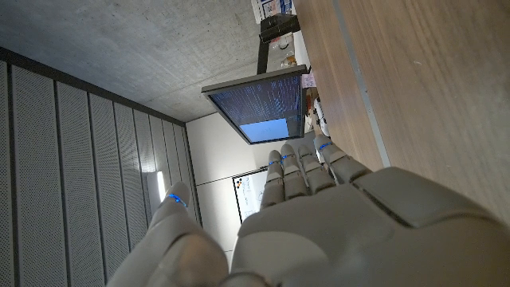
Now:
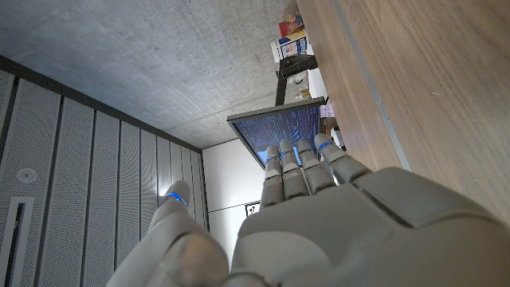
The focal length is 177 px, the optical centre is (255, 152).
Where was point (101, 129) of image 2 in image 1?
[66, 103]
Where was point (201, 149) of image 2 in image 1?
[184, 122]
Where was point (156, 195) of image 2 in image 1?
[139, 173]
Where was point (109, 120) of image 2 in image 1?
[74, 93]
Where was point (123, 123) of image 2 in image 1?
[92, 95]
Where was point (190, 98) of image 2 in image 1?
[166, 66]
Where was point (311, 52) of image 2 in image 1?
[295, 11]
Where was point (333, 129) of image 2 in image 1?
[316, 100]
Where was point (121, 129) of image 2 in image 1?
[90, 103]
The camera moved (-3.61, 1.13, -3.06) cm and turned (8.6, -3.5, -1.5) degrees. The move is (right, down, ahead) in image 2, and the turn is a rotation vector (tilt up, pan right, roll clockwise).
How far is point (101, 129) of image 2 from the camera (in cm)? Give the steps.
In image 1: (66, 103)
Lens distortion: small
With the camera's turn undone = (66, 103) rotated by (-8.6, 3.5, 1.5) degrees = (94, 128)
Shift in x = 94 − 101 = -7 px, too small to triangulate
Estimated depth ≈ 138.4 cm
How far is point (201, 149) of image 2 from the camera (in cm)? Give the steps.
In image 1: (184, 122)
Lens distortion: small
With the camera's turn undone = (184, 122) rotated by (-8.6, 3.5, 1.5) degrees = (198, 148)
Shift in x = 198 − 201 = -3 px, too small to triangulate
Estimated depth ≈ 265.6 cm
